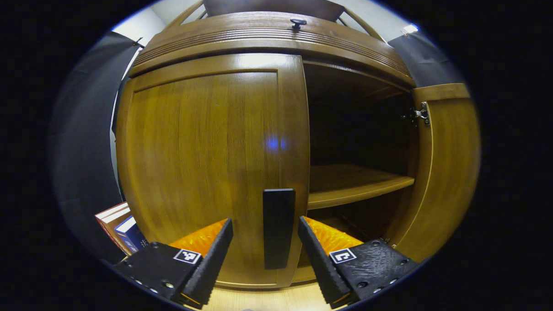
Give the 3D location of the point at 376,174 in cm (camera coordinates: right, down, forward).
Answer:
(21.6, 4.6, 26.0)

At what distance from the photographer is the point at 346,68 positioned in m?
0.166

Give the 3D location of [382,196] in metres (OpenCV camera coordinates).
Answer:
(0.279, 0.121, 0.295)

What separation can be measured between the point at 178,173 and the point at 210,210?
0.207 feet

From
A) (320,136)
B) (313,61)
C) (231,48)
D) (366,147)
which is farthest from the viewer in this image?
(320,136)

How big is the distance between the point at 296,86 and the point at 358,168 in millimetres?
288

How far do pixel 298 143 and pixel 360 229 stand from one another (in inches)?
17.10

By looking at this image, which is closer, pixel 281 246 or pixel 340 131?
pixel 281 246

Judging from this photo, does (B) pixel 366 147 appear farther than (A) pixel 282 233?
Yes

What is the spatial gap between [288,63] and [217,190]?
0.618ft

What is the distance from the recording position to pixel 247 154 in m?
0.150

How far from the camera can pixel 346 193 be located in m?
0.177

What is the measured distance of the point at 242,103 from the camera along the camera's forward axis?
0.473 feet

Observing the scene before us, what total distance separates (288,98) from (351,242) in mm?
165

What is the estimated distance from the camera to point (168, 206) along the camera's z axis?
14.2cm

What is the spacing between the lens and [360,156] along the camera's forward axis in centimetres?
40.2

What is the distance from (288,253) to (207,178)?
14.8 cm

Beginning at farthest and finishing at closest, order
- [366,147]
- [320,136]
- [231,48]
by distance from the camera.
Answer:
[320,136] → [366,147] → [231,48]

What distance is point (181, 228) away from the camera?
0.147m

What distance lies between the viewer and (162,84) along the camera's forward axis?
0.125 metres

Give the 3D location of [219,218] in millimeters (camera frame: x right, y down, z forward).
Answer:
(-68, 87, 152)

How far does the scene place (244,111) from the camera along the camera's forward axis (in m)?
0.145

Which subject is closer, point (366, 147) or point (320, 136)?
point (366, 147)
